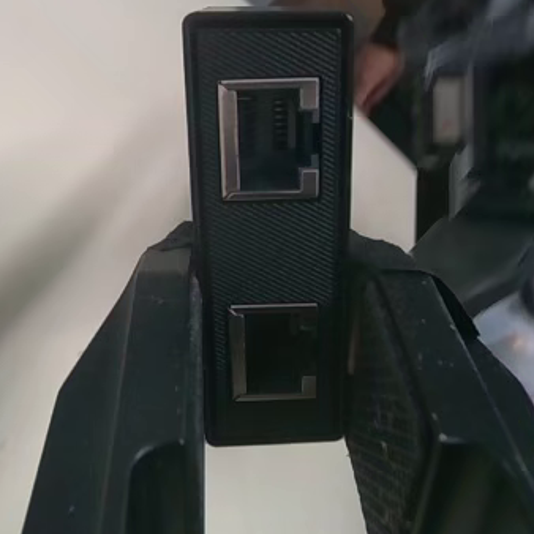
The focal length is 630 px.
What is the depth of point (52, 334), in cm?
21.2
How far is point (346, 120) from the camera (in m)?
0.08
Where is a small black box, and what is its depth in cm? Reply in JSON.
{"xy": [269, 70], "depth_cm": 7.7}
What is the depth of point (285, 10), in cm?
7.8
